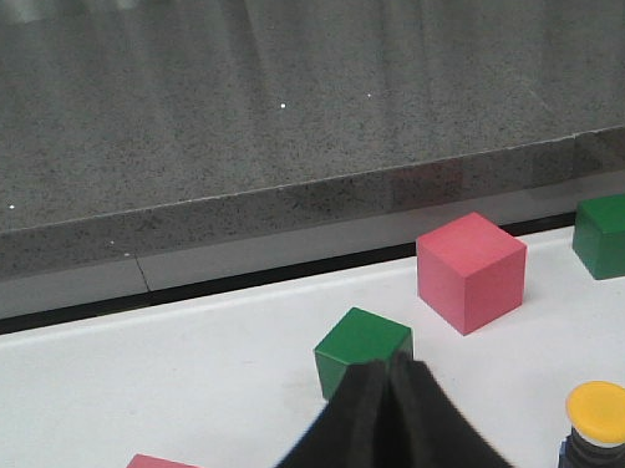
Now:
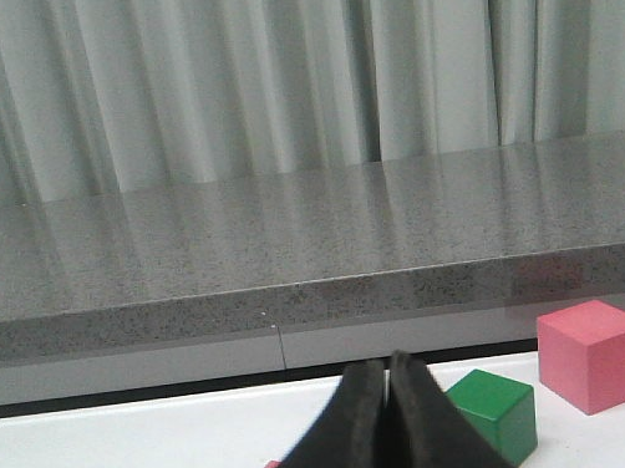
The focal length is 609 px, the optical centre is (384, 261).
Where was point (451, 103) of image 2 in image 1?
out of view
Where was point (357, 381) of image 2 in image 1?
on the gripper
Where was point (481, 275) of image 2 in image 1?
[358, 189]
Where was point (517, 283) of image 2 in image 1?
[396, 194]
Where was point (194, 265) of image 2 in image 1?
[19, 175]
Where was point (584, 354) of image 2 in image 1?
[462, 284]
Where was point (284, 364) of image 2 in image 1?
[146, 287]
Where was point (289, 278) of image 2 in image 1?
[138, 199]
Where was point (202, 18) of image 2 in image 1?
out of view
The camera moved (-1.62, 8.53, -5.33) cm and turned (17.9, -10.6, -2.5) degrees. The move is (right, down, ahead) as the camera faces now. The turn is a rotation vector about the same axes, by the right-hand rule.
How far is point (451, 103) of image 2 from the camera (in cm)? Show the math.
Match in image 1: out of view, so can't triangulate
Estimated depth: about 112.5 cm
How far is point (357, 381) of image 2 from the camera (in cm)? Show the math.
Match in image 1: it moves with the camera, so can't triangulate
Estimated depth: about 11.1 cm
